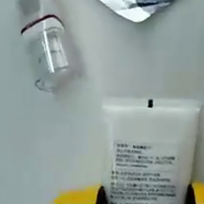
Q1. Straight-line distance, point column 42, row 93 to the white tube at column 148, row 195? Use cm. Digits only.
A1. 10.0

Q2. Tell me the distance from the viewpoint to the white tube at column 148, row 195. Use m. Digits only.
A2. 0.104

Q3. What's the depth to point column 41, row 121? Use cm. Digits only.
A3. 14.6

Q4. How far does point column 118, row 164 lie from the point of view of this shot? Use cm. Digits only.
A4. 11.2

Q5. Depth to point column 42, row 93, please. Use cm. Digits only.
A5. 15.0

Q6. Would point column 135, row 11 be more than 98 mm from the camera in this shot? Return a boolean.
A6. True

